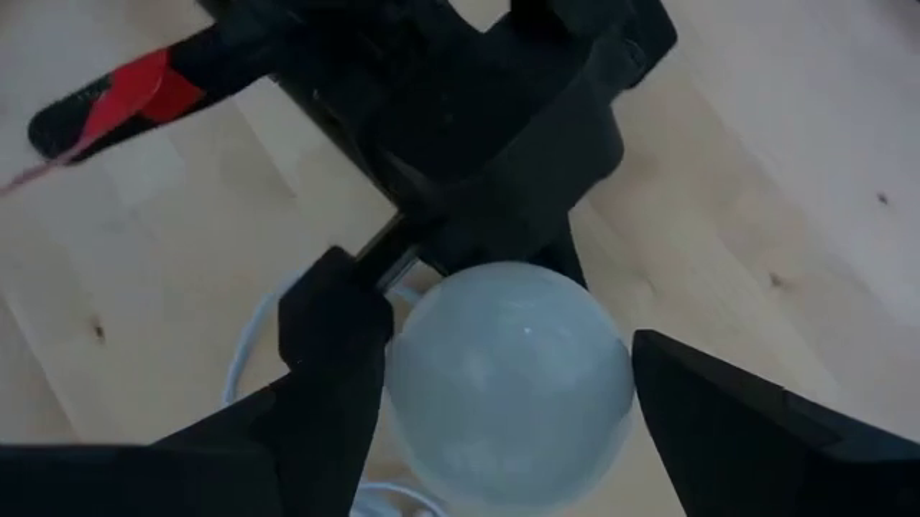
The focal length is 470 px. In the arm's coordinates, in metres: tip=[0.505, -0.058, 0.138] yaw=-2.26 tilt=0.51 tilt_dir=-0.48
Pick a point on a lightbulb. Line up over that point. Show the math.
Lightbulb: pixel (509, 374)
Where the gripper would land: (509, 340)
Error right in the image ≈ 0.000 m
Error up in the image ≈ -0.006 m
Image right, in the arm's axes = (cos(yaw), sin(yaw)) = (cos(-2.26), sin(-2.26)) = (-0.636, -0.772)
Image up, in the arm's axes = (-sin(yaw), cos(yaw)) = (0.772, -0.636)
Move = error right × image right + error up × image up = 0.000 × (-0.636, -0.772) + (-0.006) × (0.772, -0.636) = (-0.005, 0.004) m
Target = tip + move = (0.505, -0.058) + (-0.005, 0.004) = (0.500, -0.054) m
Length of the move = √((-0.005)² + 0.004²) = 0.006 m
Lined up before moving (within 0.02 m)? 0.006 < 0.02, so yes
